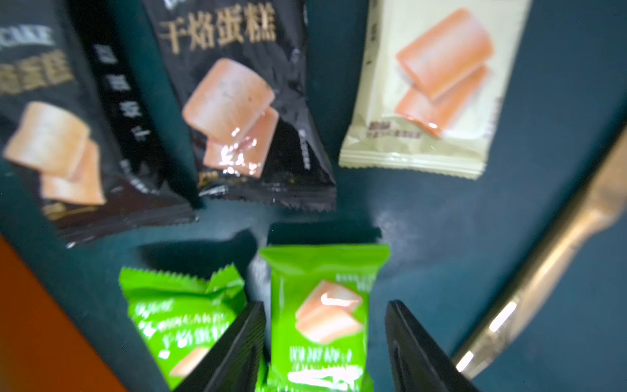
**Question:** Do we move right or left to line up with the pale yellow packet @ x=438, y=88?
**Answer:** Right.

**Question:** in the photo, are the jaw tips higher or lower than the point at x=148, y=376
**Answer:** Higher.

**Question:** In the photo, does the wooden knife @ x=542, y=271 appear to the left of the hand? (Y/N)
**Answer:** N.

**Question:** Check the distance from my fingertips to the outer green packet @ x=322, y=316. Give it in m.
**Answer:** 0.003 meters.

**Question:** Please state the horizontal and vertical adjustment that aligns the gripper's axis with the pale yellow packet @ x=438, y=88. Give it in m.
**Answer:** 0.033 meters right / 0.084 meters up.

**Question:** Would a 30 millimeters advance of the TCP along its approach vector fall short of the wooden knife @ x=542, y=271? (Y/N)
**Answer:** N.

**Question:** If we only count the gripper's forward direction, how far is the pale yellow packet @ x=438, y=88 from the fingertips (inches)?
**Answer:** 0.5 inches.

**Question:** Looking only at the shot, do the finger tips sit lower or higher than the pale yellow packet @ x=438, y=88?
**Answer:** Lower.

